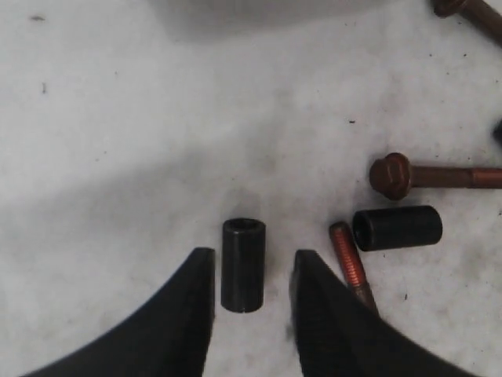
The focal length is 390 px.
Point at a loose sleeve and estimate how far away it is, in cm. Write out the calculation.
Pixel: (243, 265)
Opposite edges: (241, 313), (244, 218)
Size in the image = sqrt((244 - 241)^2 + (313 - 218)^2) = 95 px
Physical size: about 3.7 cm
Distance from the camera = focal length * physical size / size in the image = 390 * 3.7 / 95 = 15.2 cm
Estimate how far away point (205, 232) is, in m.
0.160
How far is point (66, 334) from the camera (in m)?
0.154
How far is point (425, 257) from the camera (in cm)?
18.5
